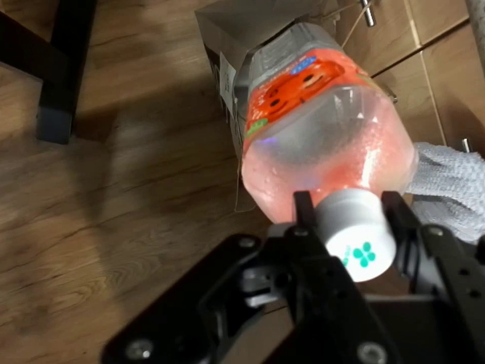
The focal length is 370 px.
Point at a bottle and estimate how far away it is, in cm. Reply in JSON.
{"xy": [328, 144], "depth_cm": 18.1}
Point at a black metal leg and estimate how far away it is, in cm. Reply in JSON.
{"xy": [60, 122], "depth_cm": 93.0}
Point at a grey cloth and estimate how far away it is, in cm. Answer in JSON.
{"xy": [463, 201], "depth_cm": 37.4}
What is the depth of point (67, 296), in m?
1.040
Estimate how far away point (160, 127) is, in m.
1.048
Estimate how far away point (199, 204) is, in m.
1.080
